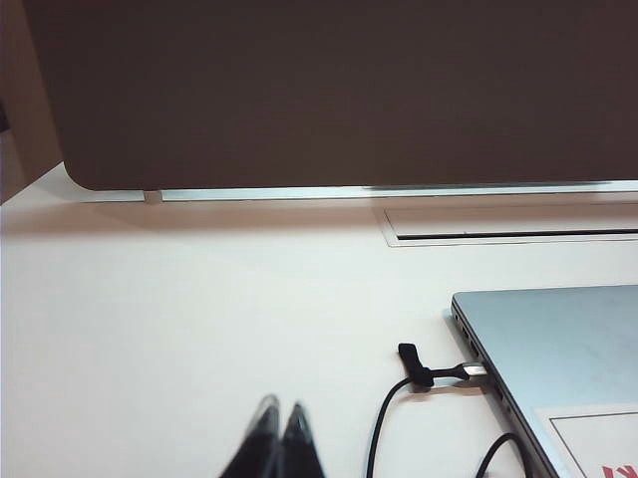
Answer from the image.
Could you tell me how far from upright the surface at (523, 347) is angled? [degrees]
89
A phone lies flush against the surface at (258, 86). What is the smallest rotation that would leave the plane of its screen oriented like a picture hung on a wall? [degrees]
5
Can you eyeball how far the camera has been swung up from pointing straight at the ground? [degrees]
64
